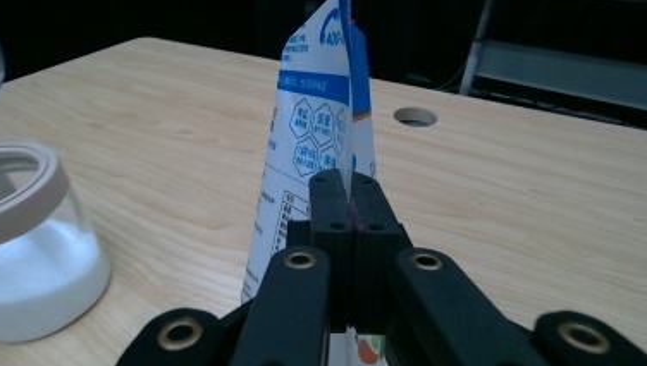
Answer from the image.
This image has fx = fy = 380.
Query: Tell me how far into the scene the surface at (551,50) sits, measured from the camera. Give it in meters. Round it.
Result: 1.38 m
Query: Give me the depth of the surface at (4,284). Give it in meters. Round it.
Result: 0.19 m
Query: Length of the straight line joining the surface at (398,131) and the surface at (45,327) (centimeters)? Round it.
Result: 35 cm
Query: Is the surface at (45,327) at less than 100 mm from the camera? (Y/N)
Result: N
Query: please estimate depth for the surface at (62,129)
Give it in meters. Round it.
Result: 0.41 m
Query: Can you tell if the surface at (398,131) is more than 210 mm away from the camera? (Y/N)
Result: Y
